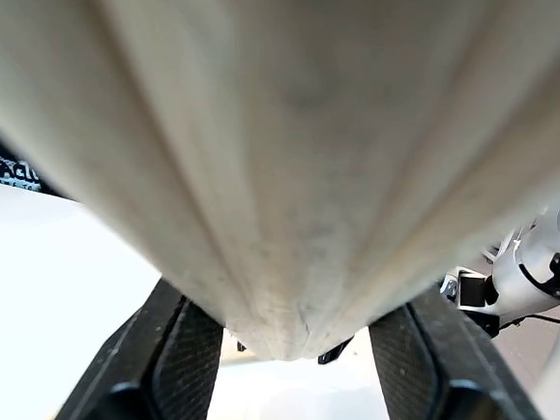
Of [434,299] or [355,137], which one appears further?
[434,299]

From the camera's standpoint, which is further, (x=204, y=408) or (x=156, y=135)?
(x=204, y=408)

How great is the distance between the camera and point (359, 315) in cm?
6.7

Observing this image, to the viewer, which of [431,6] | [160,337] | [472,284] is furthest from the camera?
[472,284]

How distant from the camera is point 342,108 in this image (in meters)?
0.039

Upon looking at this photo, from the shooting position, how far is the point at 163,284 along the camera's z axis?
68 millimetres

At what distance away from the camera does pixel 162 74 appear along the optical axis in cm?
4.0

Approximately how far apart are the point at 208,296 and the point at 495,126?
0.059 meters

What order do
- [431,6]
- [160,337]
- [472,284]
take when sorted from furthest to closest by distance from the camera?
[472,284] > [160,337] > [431,6]

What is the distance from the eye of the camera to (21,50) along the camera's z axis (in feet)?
0.135

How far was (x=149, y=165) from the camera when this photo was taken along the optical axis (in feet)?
0.144

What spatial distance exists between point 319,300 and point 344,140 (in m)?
0.035

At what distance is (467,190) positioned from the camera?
0.045 meters

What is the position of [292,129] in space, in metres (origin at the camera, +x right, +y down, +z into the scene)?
(0.002, -0.011, 0.040)

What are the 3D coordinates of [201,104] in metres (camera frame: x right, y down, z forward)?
(-0.010, -0.014, 0.040)

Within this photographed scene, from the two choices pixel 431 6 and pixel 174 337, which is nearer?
pixel 431 6

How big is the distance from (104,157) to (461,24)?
0.160ft

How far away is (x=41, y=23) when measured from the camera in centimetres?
4.0

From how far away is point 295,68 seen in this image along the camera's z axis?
3.8 centimetres

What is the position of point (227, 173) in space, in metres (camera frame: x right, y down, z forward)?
(-0.008, -0.005, 0.043)

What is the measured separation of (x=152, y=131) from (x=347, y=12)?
0.029 metres

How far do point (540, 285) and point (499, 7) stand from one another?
0.380 meters
